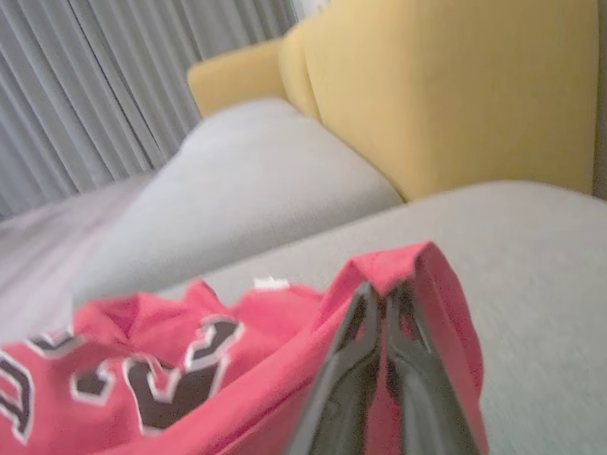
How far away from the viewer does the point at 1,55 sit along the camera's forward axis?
126.45 inches

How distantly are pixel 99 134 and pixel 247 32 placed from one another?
1418mm

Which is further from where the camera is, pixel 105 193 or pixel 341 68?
pixel 105 193

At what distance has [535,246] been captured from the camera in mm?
304

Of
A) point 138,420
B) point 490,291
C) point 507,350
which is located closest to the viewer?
point 138,420

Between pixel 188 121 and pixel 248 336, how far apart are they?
11.570 ft

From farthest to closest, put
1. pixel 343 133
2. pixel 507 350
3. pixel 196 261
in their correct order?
pixel 343 133
pixel 196 261
pixel 507 350

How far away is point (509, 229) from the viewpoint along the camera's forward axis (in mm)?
343

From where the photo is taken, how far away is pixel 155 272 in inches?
24.82

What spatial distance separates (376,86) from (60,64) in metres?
3.334

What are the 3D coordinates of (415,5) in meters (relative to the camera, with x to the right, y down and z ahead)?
(0.143, -0.285, 0.500)

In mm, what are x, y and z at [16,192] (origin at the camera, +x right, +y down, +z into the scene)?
(-2228, -265, 3503)

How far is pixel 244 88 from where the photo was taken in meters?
2.727

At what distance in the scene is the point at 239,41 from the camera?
3.346 m

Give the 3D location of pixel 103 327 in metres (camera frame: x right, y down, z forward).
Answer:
(-0.138, 0.071, 0.295)

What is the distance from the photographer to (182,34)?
3.293 m

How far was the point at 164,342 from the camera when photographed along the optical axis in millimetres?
267

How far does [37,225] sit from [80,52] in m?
1.343

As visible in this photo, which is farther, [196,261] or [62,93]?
[62,93]

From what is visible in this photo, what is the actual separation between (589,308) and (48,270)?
7.080 feet

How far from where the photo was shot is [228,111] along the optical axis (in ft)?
7.693

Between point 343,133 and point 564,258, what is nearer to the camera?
point 564,258

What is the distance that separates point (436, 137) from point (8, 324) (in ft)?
5.265
